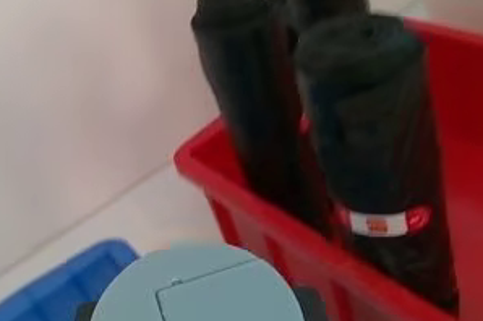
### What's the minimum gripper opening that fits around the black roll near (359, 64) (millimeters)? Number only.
40

